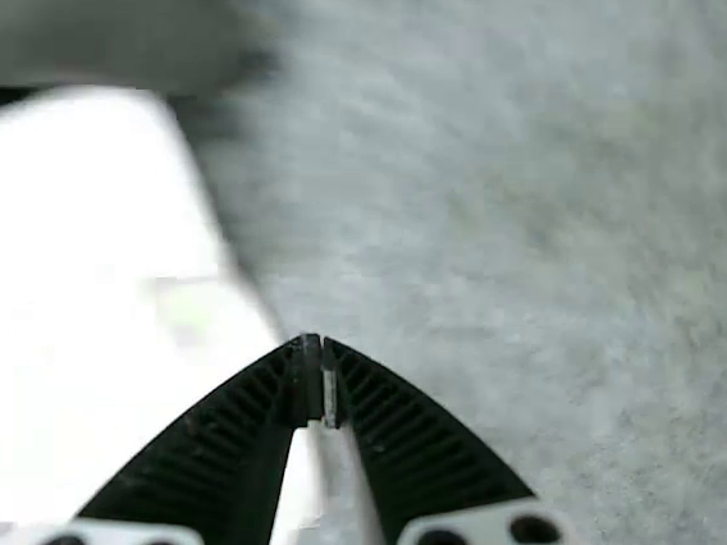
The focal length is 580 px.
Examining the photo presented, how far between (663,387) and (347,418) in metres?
0.152

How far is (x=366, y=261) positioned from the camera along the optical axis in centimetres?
19.0

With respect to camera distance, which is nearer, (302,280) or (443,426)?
(443,426)

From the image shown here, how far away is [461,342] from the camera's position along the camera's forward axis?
0.201 m

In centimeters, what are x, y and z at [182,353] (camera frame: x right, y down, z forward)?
(-6.2, 2.8, 19.9)

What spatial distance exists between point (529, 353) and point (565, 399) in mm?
23

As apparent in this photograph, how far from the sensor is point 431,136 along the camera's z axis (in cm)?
17.4

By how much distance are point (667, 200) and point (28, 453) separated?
23.7 cm

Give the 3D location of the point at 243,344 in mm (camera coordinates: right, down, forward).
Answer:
(-41, 25, 199)

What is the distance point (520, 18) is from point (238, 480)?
140mm

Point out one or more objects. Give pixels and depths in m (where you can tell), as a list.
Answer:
- grey-green cloth (81,33)
- white shirt (68,328): 0.195 m

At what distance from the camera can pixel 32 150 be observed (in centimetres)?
17.2

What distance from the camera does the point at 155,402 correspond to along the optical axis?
0.675 feet

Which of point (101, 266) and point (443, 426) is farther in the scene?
point (101, 266)

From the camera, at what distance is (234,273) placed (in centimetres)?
19.0

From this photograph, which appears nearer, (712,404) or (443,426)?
(443,426)

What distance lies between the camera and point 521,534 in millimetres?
77

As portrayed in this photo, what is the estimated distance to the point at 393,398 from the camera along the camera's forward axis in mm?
107
